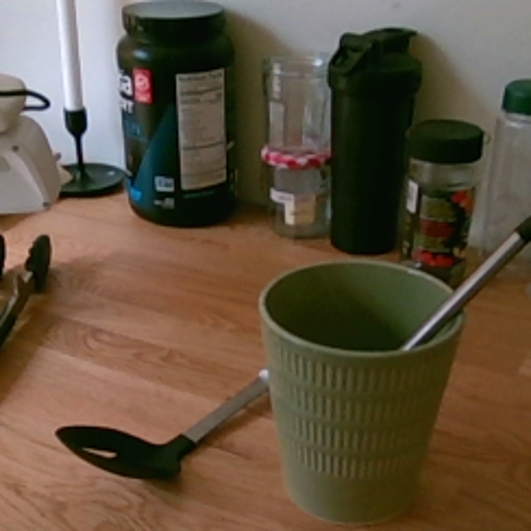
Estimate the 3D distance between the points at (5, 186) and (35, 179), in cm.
2.9
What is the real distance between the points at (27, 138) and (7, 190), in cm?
4.9
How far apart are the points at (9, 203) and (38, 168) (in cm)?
4.5
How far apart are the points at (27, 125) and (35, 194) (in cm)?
5.6
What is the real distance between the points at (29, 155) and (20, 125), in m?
0.028
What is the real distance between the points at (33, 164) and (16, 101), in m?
0.050
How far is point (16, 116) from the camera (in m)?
0.671
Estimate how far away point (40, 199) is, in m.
0.708
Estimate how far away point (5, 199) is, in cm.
71.1
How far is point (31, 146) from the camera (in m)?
0.684
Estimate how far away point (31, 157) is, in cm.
68.2
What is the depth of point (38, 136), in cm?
69.9
